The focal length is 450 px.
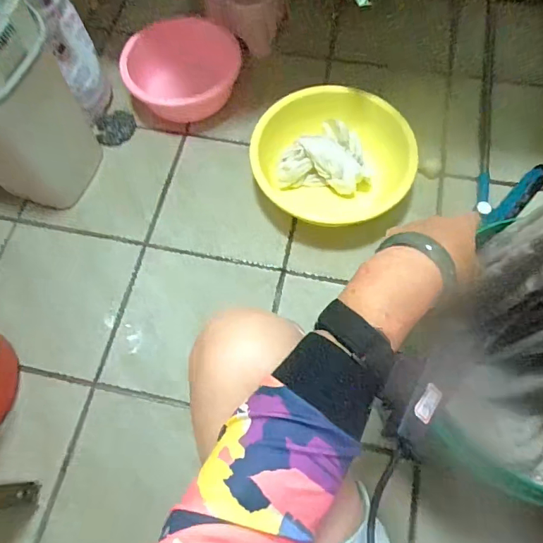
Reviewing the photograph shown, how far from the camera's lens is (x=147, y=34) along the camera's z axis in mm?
1004

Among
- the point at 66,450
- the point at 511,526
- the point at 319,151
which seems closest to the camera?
the point at 511,526

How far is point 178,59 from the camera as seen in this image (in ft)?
3.36

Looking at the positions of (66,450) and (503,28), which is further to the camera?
(503,28)

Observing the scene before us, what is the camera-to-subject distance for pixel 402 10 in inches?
40.64

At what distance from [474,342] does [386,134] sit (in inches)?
21.35

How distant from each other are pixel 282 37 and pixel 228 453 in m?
1.05

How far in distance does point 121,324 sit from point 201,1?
2.637 feet

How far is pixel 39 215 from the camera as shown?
0.99m

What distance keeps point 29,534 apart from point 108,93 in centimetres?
94.7

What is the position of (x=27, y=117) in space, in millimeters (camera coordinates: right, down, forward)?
(-507, -320, 927)

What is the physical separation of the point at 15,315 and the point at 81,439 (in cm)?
27.1

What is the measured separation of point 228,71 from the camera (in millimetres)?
1048

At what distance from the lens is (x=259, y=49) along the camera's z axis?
1.13 m

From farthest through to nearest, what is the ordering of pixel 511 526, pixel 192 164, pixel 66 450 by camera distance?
pixel 192 164 → pixel 66 450 → pixel 511 526

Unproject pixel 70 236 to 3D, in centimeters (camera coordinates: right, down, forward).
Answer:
(-43.4, -7.6, 96.7)

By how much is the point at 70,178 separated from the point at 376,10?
803mm

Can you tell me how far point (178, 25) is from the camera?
1.02 meters

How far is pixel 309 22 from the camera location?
106.9 centimetres

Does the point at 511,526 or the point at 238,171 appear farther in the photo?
the point at 238,171

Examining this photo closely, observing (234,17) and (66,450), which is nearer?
(66,450)

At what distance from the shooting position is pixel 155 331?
89.1cm

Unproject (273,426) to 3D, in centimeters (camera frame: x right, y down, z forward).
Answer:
(0.2, 9.7, 27.8)
